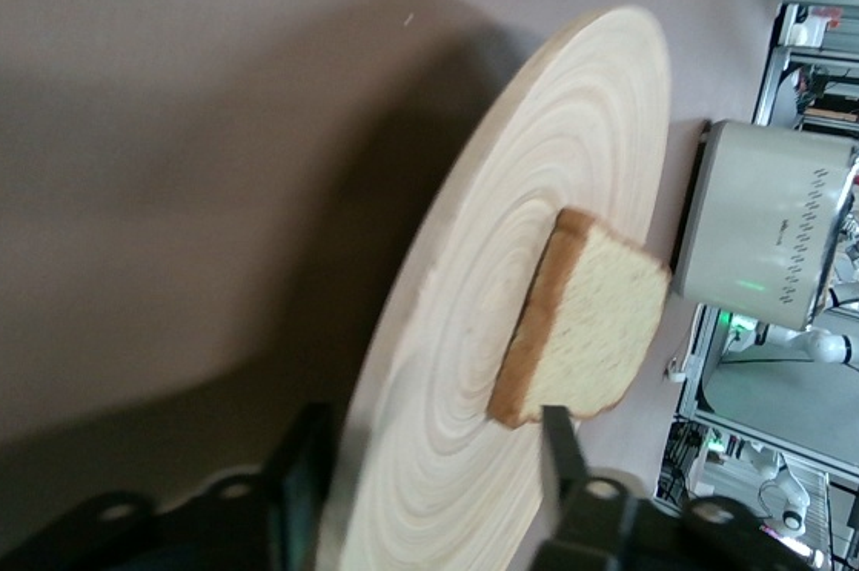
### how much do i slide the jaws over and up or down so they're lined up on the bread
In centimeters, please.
6.6 centimetres right, then 0.0 centimetres up.

